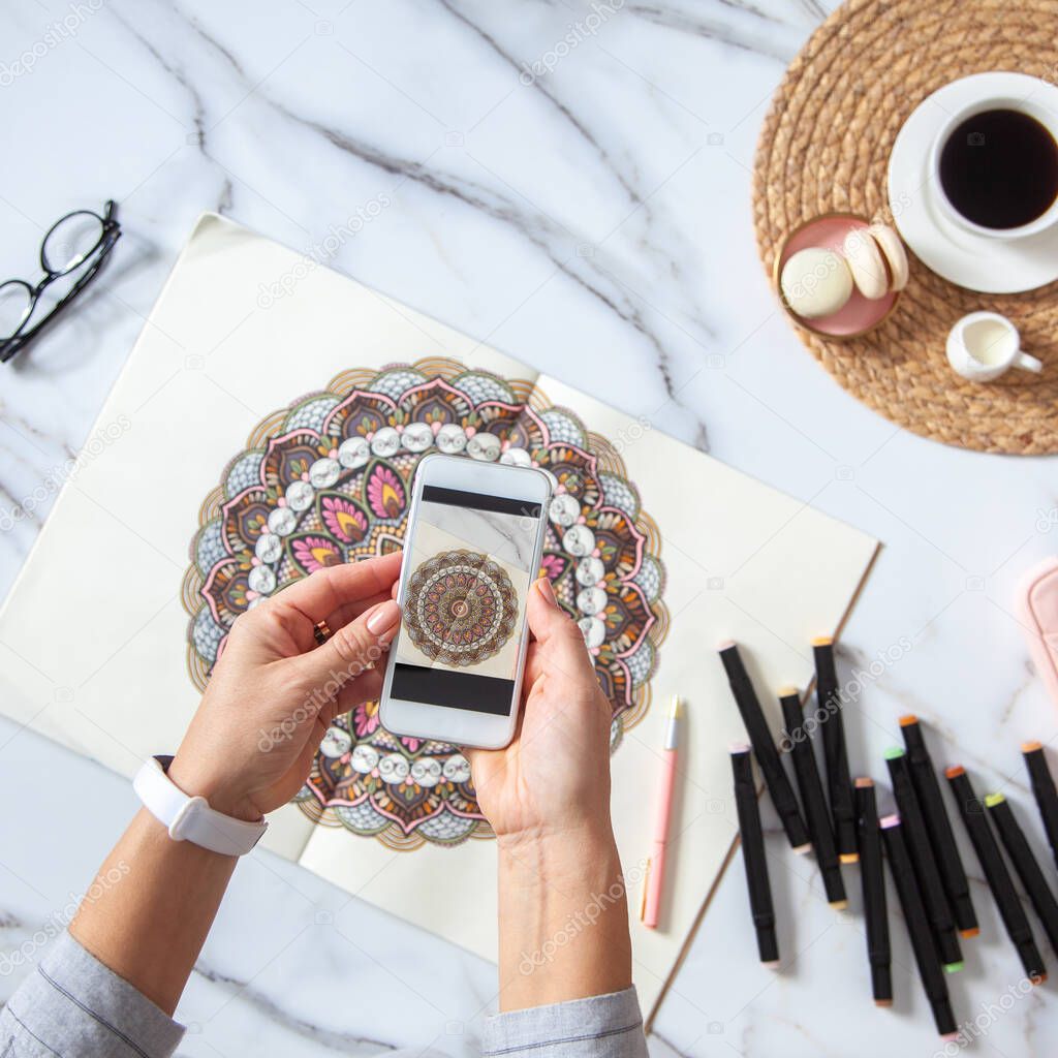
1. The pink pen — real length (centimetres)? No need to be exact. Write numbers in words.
fourteen centimetres
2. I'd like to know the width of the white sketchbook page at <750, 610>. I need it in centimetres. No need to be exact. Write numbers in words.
twenty-five centimetres
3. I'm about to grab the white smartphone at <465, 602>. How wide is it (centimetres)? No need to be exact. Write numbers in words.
seven centimetres
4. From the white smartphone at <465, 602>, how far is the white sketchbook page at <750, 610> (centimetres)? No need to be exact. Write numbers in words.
eighteen centimetres
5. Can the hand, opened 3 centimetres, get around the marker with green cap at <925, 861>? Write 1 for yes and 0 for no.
1
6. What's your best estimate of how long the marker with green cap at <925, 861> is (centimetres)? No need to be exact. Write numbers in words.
fourteen centimetres
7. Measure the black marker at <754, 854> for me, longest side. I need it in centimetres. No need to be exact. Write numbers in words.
thirteen centimetres
